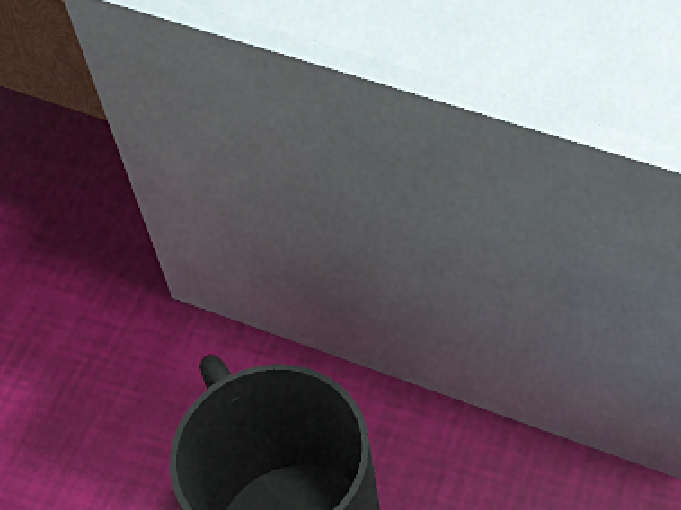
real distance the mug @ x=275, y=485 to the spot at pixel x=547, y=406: 14.6 cm.
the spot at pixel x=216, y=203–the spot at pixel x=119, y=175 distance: 18.4 cm.
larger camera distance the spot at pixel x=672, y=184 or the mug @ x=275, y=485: The mug @ x=275, y=485.
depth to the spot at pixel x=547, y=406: 65.9 cm.
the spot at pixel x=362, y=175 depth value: 56.3 cm.
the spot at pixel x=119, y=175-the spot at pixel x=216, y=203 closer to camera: The spot at pixel x=216, y=203.
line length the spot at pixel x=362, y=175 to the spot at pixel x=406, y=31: 7.3 cm.
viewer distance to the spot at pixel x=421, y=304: 63.1 cm.
